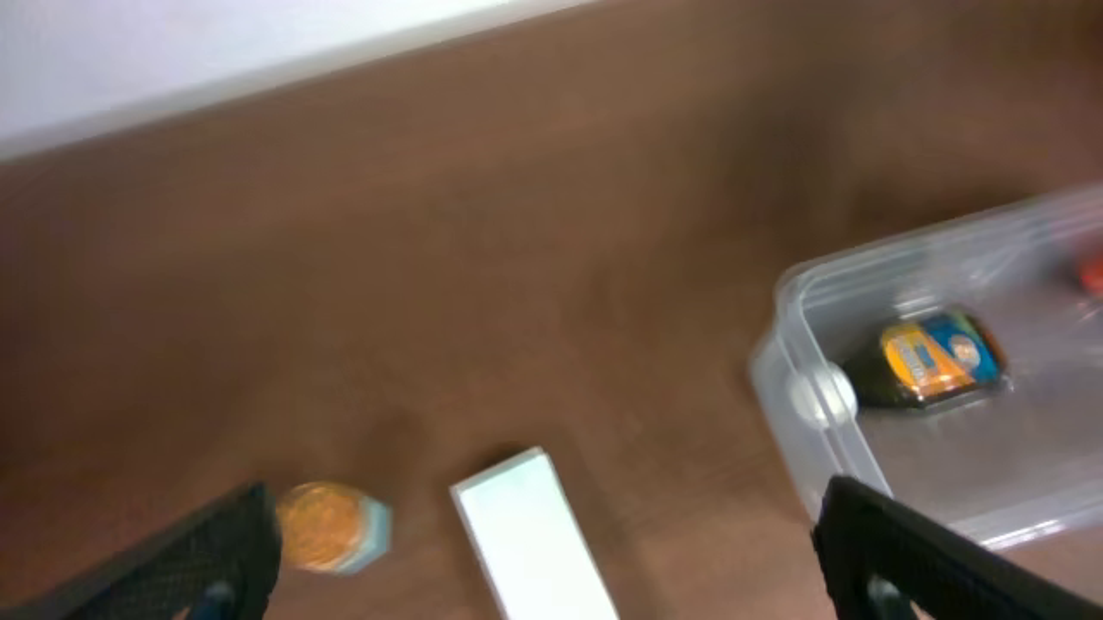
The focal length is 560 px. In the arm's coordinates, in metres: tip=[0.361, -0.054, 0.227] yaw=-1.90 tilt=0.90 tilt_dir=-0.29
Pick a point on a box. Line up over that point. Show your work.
Box: at (524, 527)
Going straight down, the gripper lands at: (569, 554)
Error right in the picture ≈ -0.022 m
Error up in the picture ≈ 0.012 m
Picture right, in the arm's axes = (cos(yaw), sin(yaw)) = (cos(-1.90), sin(-1.90)) = (-0.323, -0.946)
Picture up, in the arm's axes = (-sin(yaw), cos(yaw)) = (0.946, -0.323)
Move = error right × picture right + error up × picture up = -0.022 × (-0.323, -0.946) + 0.012 × (0.946, -0.323) = (0.018, 0.017) m
Target = tip + move = (0.361, -0.054) + (0.018, 0.017) = (0.379, -0.037) m
Length of the move = √(0.018² + 0.017²) = 0.025 m
Lined up already (within 0.02 m)? 0.025 ≥ 0.02, so no
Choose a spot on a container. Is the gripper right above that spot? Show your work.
Container: at (785, 372)
Going straight down, the gripper lands at: (569, 554)
Error right in the picture ≈ 0.112 m
Error up in the picture ≈ 0.085 m
Picture right, in the arm's axes = (cos(yaw), sin(yaw)) = (cos(-1.90), sin(-1.90)) = (-0.323, -0.946)
Picture up, in the arm's axes = (-sin(yaw), cos(yaw)) = (0.946, -0.323)
Move = error right × picture right + error up × picture up = 0.112 × (-0.323, -0.946) + 0.085 × (0.946, -0.323) = (0.044, -0.133) m
Target = tip + move = (0.361, -0.054) + (0.044, -0.133) = (0.405, -0.187) m
Length of the move = √(0.044² + (-0.133)²) = 0.140 m
Lined up (within 0.02 m)? 0.140 ≥ 0.02, so no
